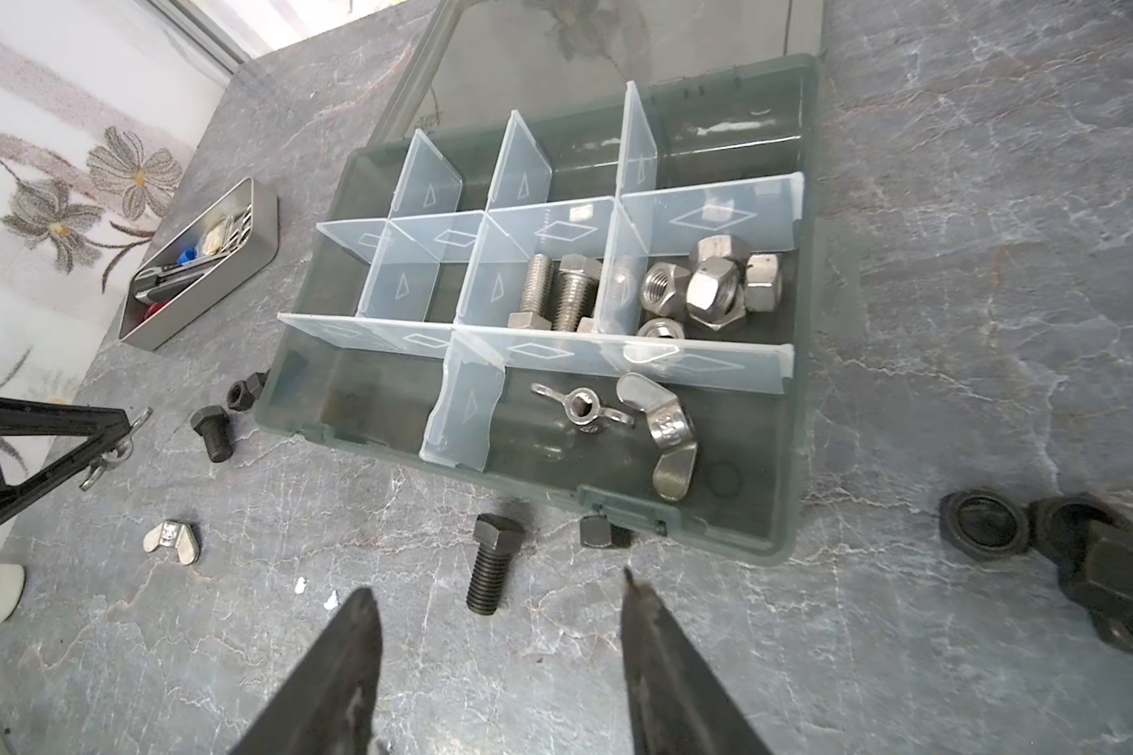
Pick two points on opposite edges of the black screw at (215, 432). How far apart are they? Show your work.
Real span ≈ 4.4 cm
Edges: (203, 407), (228, 458)
Span in the image = sqrt((228 - 203)^2 + (458 - 407)^2) = 57 px
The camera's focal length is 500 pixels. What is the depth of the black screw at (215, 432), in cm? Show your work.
Depth = focal length * real span / span in the image = 500 * 4.4 / 57 = 38.6 cm
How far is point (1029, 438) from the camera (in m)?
0.176
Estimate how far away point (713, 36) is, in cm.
30.6
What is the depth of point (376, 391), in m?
0.340
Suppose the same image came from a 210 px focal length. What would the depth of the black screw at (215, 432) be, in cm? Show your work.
Depth = focal length * real span / span in the image = 210 * 4.4 / 57 = 16.2 cm
